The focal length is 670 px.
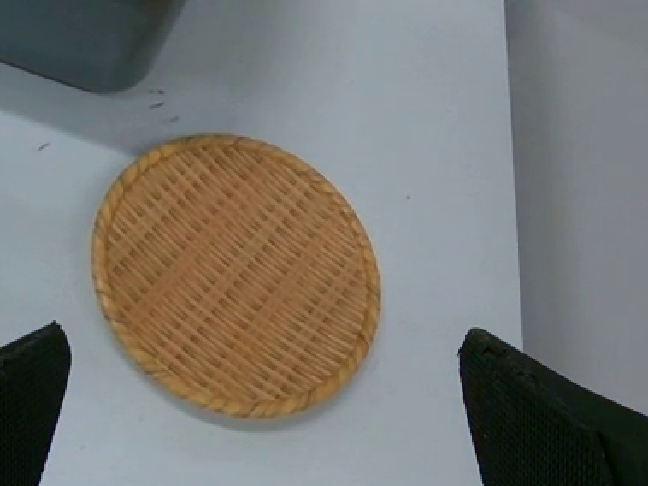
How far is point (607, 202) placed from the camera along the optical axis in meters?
0.49

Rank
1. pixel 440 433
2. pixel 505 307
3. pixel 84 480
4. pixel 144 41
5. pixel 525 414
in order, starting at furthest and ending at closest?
pixel 505 307
pixel 440 433
pixel 144 41
pixel 84 480
pixel 525 414

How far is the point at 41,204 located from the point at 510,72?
464mm

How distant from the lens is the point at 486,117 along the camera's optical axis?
579mm

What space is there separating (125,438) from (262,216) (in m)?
0.15

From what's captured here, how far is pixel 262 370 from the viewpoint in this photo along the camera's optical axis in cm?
37.0

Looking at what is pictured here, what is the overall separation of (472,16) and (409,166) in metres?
0.21

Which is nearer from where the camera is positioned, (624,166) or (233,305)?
(233,305)

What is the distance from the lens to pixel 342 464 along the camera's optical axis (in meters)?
0.39

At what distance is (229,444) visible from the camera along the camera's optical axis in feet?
1.20

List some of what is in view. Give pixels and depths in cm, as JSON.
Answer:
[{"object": "disc", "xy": [238, 272], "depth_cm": 39.3}]

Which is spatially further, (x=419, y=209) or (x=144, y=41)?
(x=419, y=209)

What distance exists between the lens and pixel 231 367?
36.3 centimetres

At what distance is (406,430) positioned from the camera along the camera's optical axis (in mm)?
418

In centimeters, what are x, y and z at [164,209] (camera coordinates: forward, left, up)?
(38.6, 9.2, 1.9)

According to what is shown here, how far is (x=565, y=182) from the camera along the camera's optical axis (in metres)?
0.54

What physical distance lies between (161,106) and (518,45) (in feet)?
1.26

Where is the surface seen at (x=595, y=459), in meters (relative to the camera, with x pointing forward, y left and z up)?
(0.085, -0.034, -0.027)
